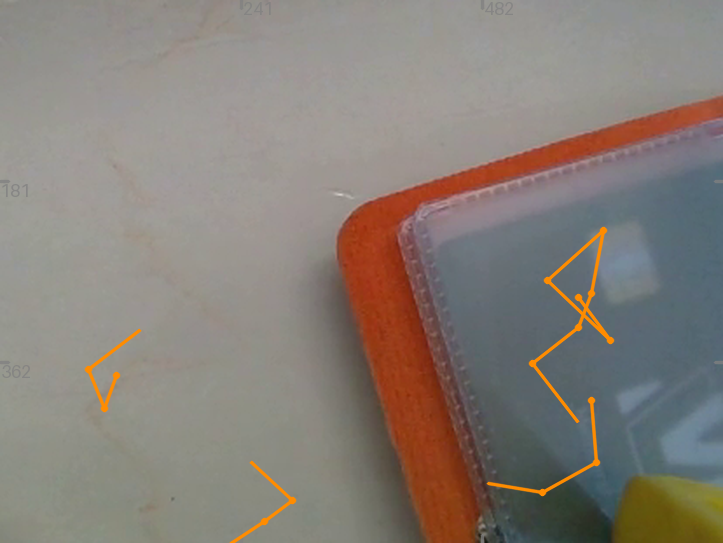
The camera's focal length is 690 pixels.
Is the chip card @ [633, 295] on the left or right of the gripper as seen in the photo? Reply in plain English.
With respect to the fingers, the chip card @ [633, 295] is located on the right.
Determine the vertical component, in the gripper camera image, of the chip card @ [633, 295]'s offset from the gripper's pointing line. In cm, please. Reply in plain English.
Looking through the wrist camera, the vertical separation between the gripper's forward line and the chip card @ [633, 295] is 2.2 centimeters up.
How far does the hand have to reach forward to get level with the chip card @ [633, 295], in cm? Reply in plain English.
For the fingertips to be even with the chip card @ [633, 295], the arm must advance 2.2 centimeters.
